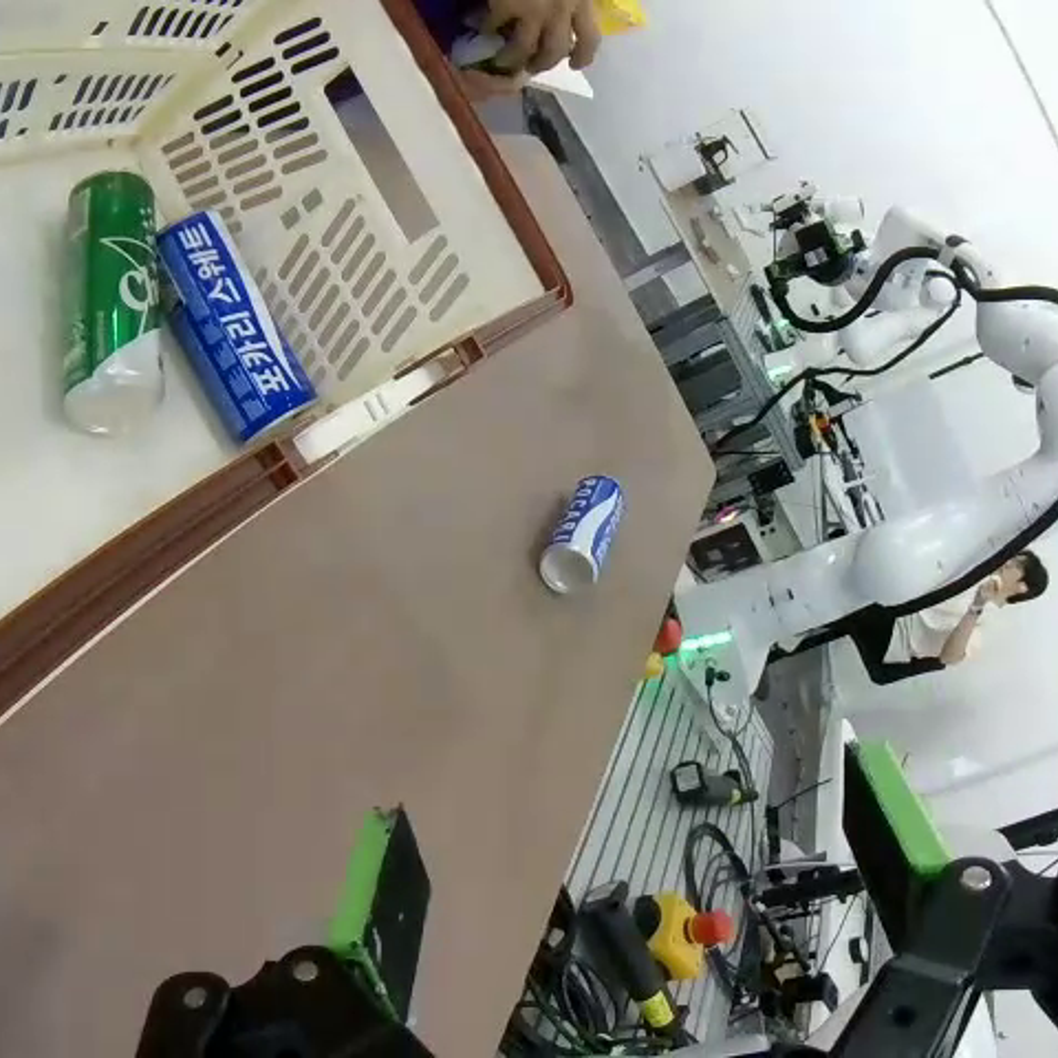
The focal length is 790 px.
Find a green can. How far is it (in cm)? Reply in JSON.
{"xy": [115, 314], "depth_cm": 31.0}
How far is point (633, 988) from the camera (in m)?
0.733
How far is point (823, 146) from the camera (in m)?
3.089
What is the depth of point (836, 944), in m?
1.027
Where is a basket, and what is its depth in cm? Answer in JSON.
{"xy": [395, 247], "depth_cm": 39.4}
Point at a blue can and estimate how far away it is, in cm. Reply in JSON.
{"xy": [576, 556], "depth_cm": 65.9}
